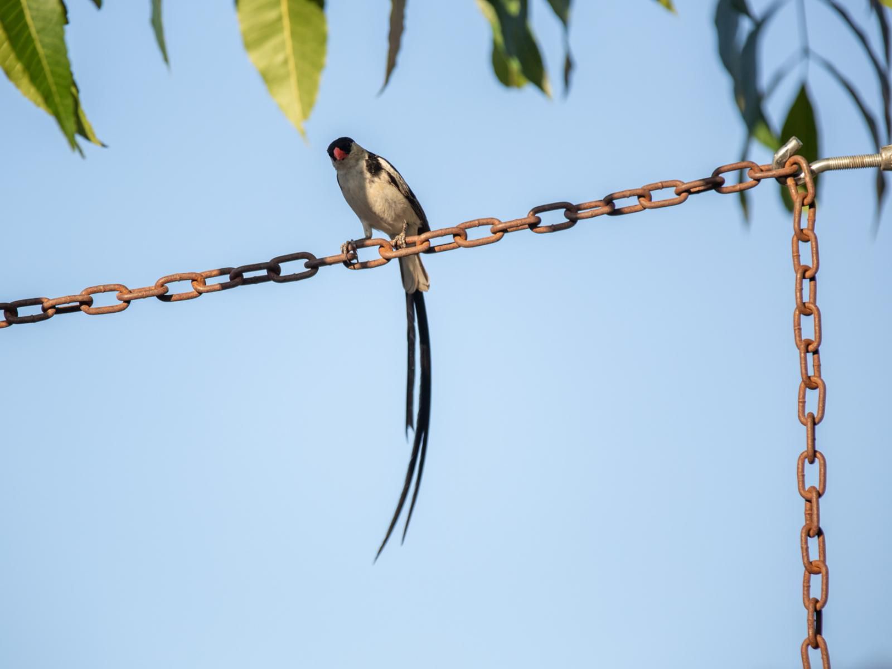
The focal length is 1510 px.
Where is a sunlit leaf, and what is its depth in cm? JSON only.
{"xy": [802, 131], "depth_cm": 113.0}
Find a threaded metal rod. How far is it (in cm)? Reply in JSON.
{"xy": [847, 163], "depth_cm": 109.0}
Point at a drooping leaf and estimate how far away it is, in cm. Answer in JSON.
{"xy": [867, 121], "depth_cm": 106.4}
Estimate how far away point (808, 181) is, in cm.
108.6
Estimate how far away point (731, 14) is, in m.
1.03
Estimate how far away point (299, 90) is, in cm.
83.9
